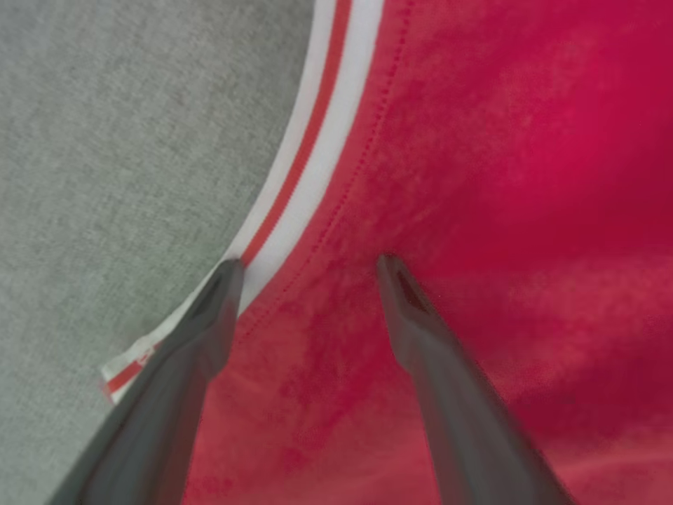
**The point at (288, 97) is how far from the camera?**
8.8 centimetres

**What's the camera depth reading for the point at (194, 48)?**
7.8 centimetres

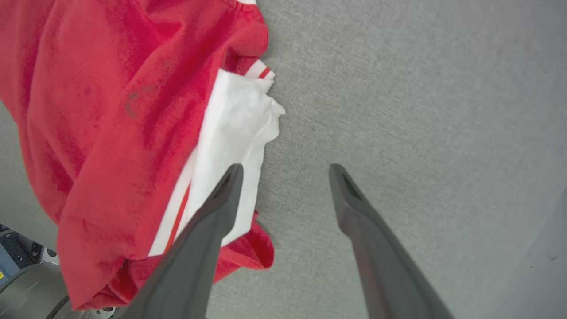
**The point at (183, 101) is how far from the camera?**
14.5 centimetres

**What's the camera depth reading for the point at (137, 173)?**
14.2 centimetres

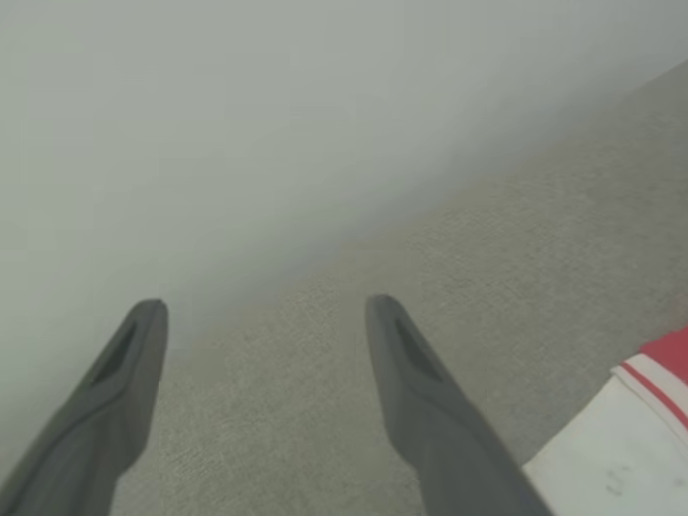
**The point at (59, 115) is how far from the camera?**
35.1 centimetres

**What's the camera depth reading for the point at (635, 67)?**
67.9 centimetres

